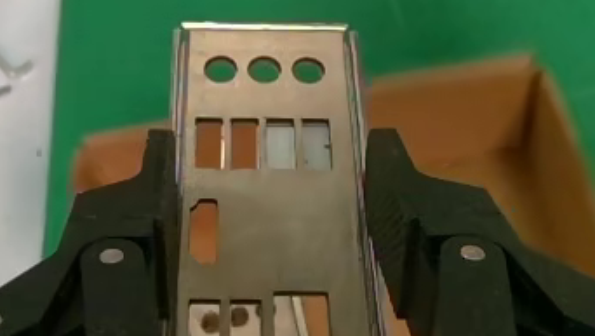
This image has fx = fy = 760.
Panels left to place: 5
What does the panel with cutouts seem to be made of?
It seems to be made of metal.
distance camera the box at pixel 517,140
12.2 inches
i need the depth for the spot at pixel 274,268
6.3 inches
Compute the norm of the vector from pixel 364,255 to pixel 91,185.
6.7 inches
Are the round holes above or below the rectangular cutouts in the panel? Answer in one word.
Above
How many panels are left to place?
There are 5 panels left to place.
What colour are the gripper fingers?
The gripper fingers are black.
